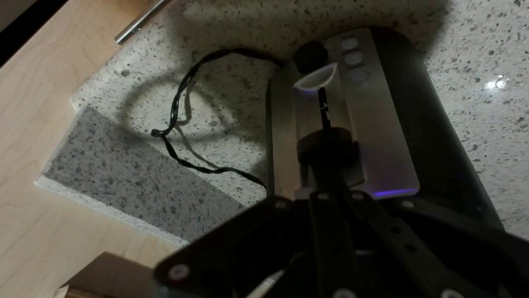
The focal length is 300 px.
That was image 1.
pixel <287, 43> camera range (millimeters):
292
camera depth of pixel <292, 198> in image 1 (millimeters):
196
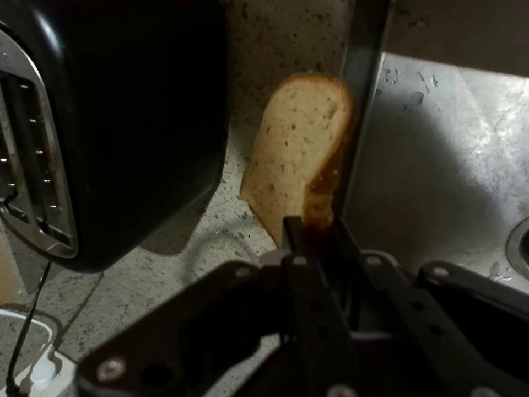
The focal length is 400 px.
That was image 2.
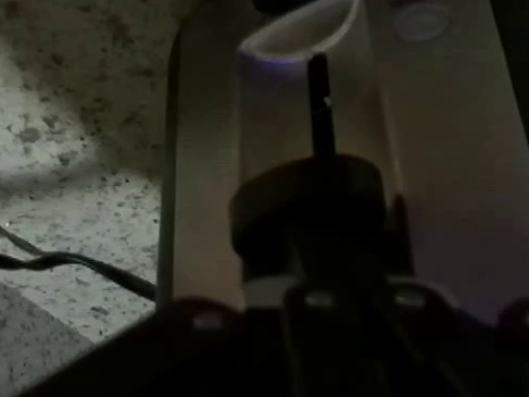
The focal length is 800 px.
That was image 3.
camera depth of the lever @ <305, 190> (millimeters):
171
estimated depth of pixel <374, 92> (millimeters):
208
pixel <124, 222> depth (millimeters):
400
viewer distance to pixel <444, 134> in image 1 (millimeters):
196
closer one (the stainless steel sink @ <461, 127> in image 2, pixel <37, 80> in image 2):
pixel <37, 80> in image 2
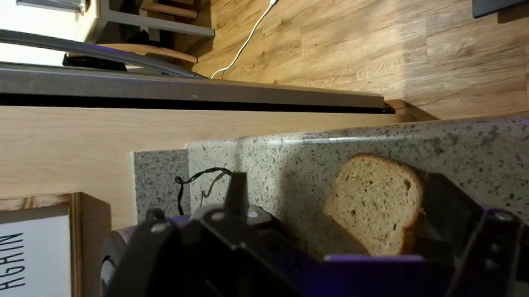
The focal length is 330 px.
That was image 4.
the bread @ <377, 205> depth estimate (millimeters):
271
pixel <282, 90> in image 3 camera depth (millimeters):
230
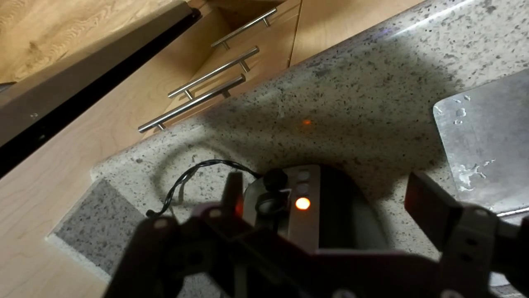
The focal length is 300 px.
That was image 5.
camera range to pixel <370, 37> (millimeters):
292
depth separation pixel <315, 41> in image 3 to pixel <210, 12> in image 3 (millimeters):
36
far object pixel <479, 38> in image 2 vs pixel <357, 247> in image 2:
pixel <479, 38> in image 2
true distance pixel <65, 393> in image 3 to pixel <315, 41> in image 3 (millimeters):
156
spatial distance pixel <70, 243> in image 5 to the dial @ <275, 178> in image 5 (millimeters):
266
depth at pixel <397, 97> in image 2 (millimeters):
494
